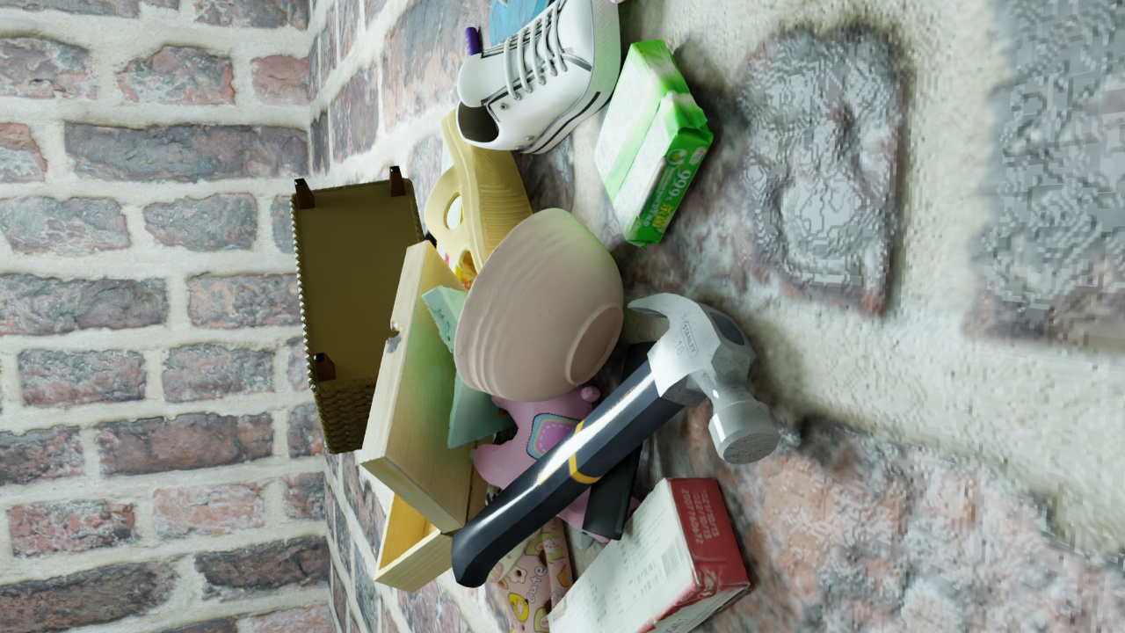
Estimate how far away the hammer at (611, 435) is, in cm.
55.3
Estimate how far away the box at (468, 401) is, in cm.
73.3
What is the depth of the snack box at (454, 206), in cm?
94.4
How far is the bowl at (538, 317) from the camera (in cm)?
60.0
